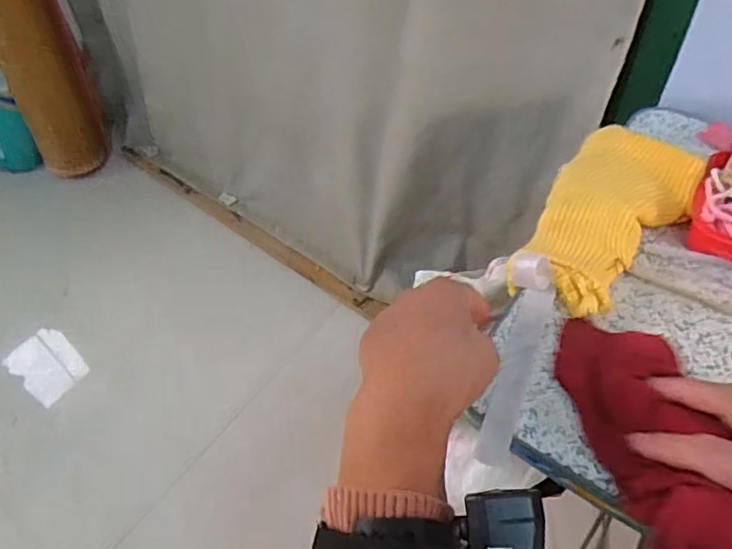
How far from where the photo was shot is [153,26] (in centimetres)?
100.0

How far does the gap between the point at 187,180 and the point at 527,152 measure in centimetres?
73.7

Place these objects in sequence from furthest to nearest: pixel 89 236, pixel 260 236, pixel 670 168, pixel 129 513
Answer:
pixel 89 236, pixel 260 236, pixel 129 513, pixel 670 168

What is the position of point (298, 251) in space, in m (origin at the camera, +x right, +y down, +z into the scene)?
(-0.123, -0.043, 1.082)

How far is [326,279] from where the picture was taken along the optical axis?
1.047 metres

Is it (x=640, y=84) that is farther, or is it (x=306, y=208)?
(x=306, y=208)

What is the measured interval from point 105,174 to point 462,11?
37.56 inches

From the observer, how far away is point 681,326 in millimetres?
434

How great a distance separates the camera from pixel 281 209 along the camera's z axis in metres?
1.085

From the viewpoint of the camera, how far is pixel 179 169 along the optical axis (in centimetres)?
120.7

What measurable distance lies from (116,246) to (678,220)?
104.5 cm

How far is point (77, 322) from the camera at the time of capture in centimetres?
102.1

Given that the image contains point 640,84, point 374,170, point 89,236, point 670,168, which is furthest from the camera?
point 89,236

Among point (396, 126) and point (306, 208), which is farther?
point (306, 208)

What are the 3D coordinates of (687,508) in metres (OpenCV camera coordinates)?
(0.167, 0.122, 0.312)

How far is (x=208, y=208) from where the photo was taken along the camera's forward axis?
1189mm

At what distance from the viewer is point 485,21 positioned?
633 mm

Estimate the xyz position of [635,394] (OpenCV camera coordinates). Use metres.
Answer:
(0.164, 0.073, 0.365)

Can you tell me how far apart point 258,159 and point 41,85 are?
1.610ft

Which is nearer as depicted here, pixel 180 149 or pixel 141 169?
pixel 180 149

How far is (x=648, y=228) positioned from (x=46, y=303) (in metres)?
1.040

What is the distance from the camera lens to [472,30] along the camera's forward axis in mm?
642

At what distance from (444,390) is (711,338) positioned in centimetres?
24.9
